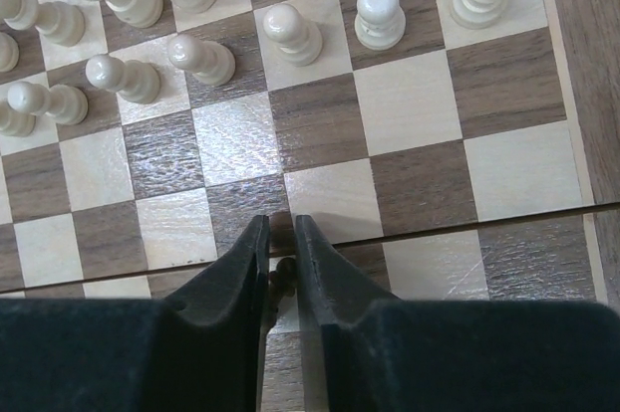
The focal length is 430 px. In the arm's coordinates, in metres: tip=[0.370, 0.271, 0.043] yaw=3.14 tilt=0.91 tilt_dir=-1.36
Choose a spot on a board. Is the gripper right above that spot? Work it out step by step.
Board: at (467, 127)
Going straight down, the gripper lands at: (286, 222)
Gap right in the picture ~ 0.060 m
Gap up in the picture ~ 0.032 m
Picture right, in the arm's axes = (cos(yaw), sin(yaw)) = (cos(3.14), sin(3.14)) = (-1.000, 0.002)
Picture up, in the arm's axes = (-sin(yaw), cos(yaw)) = (-0.002, -1.000)
Move = gap right * picture right + gap up * picture up = 0.060 * (-1.000, 0.002) + 0.032 * (-0.002, -1.000) = (-0.060, -0.032) m
New position = tip + move = (0.370, 0.271) + (-0.060, -0.032) = (0.310, 0.239) m
Distance to move = sqrt((-0.060)**2 + (-0.032)**2) = 0.068 m
Lined up (within 0.02 m)? 0.068 >= 0.02, so no
